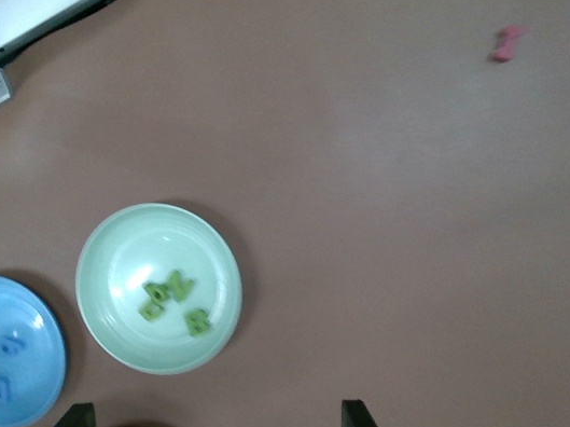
Input: What forward distance along the tool axis separates the fingertips from the green plate at column 149, row 242 in millimeters? Use a full sentence.
Output: Ignoring sideways offset, the green plate at column 149, row 242 is ahead of the fingertips along the gripper's axis by 345 mm.
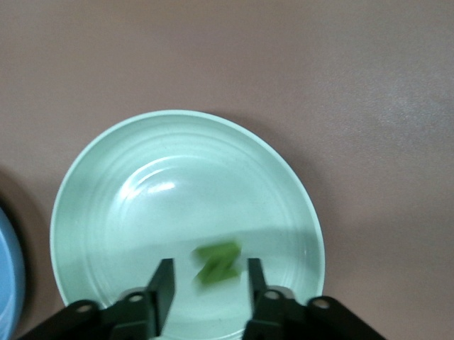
Input: What forward distance along the tool axis separates the fingertips from the green plate at column 172, row 182 in millimeters? Use a full sentence.
Output: Ignoring sideways offset, the green plate at column 172, row 182 is ahead of the fingertips along the gripper's axis by 52 mm.
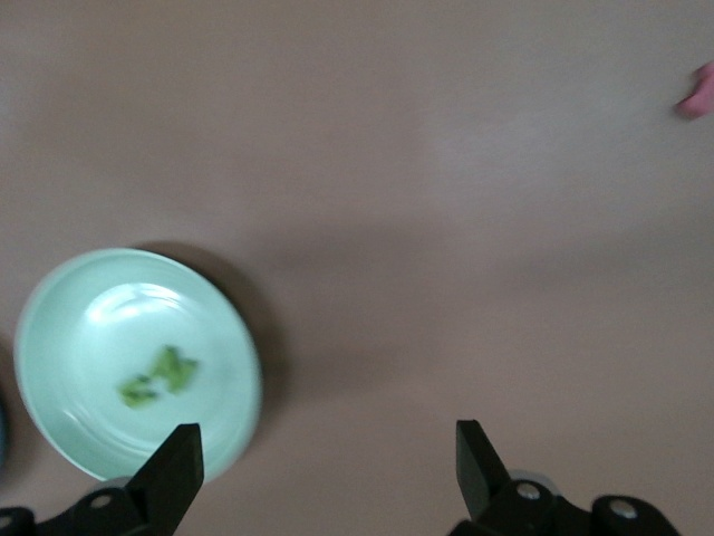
Input: What forward distance along the tool axis separates the fingertips from the green plate at column 100, row 317 in millimeters? Use a full sentence.
Output: Ignoring sideways offset, the green plate at column 100, row 317 is ahead of the fingertips along the gripper's axis by 194 mm.
